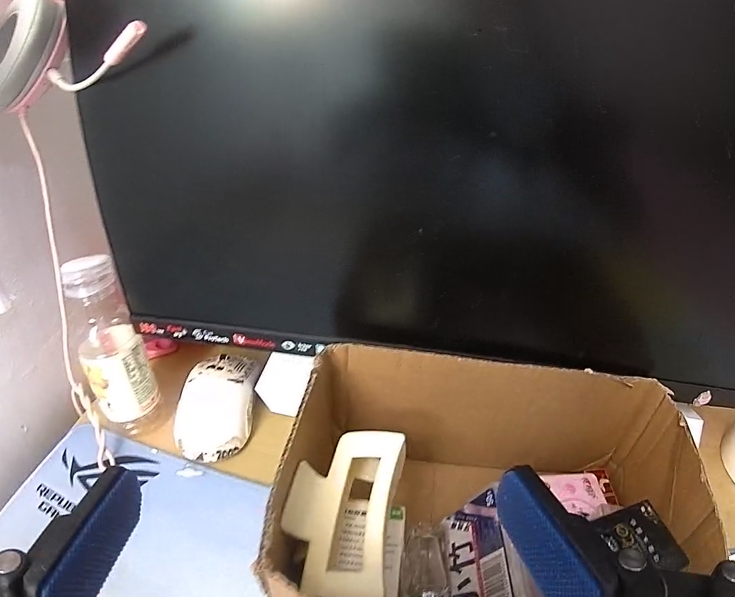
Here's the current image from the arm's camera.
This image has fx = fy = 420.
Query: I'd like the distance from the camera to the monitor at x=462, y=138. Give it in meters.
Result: 0.188
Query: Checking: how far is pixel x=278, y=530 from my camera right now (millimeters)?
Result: 154
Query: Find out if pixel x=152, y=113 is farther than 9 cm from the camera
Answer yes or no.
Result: yes
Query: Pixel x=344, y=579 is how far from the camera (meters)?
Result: 0.151
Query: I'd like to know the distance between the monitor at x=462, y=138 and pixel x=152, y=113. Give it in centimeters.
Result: 16.2
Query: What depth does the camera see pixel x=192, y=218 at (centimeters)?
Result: 22.9
